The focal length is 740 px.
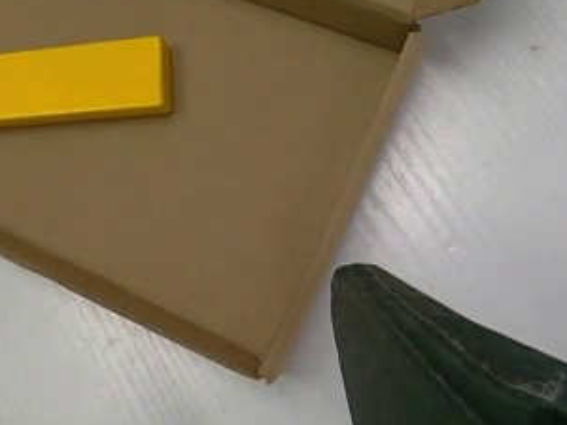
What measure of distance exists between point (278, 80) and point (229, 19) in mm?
33

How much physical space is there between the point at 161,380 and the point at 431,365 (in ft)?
0.680

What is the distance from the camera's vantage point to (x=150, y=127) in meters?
0.299

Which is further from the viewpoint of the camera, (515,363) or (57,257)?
(57,257)

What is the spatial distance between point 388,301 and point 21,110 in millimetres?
217

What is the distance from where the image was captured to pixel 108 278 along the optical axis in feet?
0.972

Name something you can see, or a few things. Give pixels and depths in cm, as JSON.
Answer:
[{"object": "flat yellow block", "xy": [67, 82], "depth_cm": 28.9}]

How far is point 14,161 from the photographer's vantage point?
0.306 metres

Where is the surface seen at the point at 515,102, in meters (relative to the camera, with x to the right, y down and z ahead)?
(0.082, -0.040, 0.283)

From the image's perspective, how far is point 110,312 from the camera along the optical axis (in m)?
0.296

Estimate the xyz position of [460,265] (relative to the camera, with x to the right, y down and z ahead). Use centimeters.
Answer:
(6.2, 1.9, 28.1)

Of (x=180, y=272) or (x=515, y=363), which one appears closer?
(x=515, y=363)

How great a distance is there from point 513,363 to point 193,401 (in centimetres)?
21.1

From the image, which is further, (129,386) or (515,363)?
(129,386)

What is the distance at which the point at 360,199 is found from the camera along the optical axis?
28.7 centimetres

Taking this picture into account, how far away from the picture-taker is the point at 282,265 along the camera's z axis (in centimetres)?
28.8

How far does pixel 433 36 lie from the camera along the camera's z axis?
288 millimetres

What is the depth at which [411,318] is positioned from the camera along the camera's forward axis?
4.39 inches
